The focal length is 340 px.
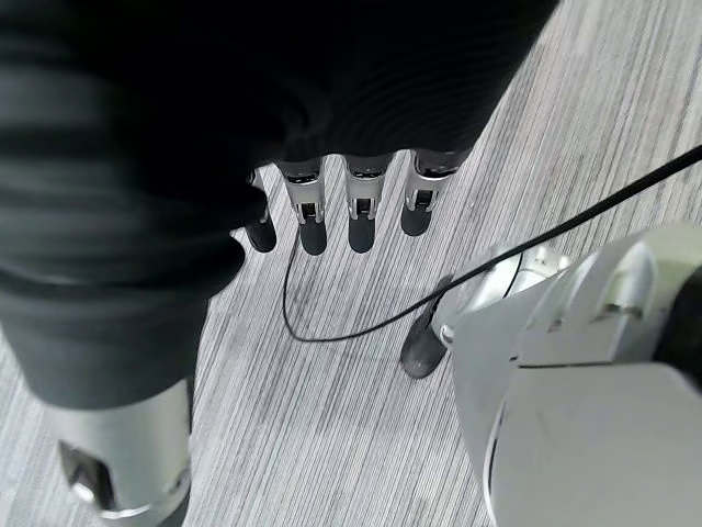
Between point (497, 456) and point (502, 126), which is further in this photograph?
point (502, 126)

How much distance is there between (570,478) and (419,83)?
0.355 feet

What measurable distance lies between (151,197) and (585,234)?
2.174ft

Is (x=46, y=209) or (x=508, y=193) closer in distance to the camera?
(x=46, y=209)

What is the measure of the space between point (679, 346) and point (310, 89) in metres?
0.10

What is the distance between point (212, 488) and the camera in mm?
587

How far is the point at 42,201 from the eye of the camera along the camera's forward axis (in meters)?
0.05

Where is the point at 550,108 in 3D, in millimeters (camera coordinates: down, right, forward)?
(-282, 353, 567)

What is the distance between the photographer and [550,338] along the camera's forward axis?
121mm

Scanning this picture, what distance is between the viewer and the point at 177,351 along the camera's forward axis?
64 mm

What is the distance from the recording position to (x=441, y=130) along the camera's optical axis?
0.308 feet

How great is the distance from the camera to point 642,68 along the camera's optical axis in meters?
0.56

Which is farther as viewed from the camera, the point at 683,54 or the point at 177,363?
the point at 683,54

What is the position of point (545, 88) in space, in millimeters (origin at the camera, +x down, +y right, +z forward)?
(-314, 345, 566)

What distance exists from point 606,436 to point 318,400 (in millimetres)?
530

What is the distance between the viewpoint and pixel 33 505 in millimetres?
592

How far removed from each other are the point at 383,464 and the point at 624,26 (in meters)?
0.82

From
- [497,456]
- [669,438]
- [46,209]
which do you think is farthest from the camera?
[497,456]

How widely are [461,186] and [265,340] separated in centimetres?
41.5

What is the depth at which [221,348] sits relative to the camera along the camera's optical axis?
0.58 m

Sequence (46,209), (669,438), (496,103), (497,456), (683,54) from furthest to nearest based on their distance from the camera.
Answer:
(683,54), (497,456), (496,103), (669,438), (46,209)

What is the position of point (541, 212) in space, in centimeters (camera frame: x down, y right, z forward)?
(-11.3, 34.1, 57.2)

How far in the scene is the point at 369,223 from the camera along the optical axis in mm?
202
